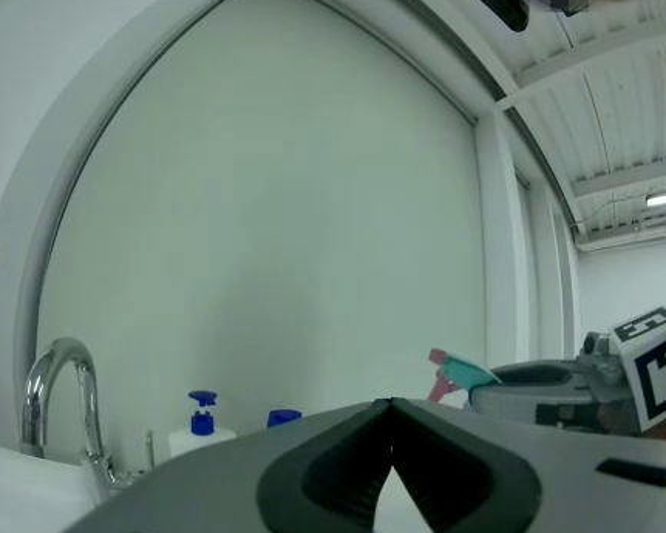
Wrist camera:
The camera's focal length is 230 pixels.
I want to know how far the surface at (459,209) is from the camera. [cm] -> 102.5
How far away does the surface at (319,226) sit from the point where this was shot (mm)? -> 636
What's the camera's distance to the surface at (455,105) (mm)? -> 1253
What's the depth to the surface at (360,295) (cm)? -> 65.9
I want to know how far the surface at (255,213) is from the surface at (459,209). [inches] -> 36.9
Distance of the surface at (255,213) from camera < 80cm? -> Yes
